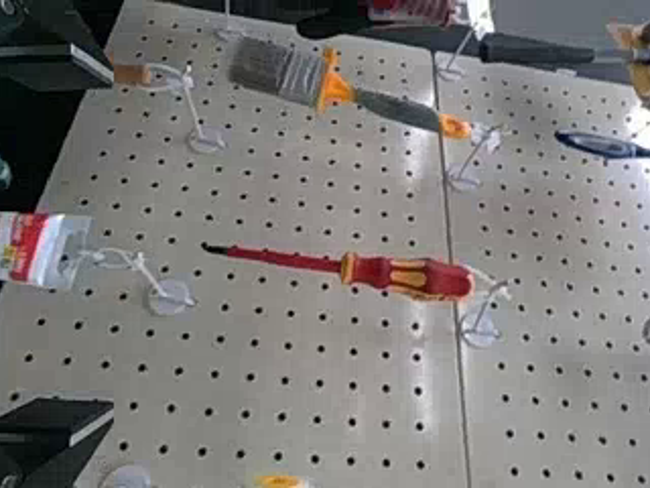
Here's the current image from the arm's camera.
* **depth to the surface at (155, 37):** 531 millimeters.
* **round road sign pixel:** Not in frame.
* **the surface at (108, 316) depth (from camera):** 373 millimeters.
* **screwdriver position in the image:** (407, 275)
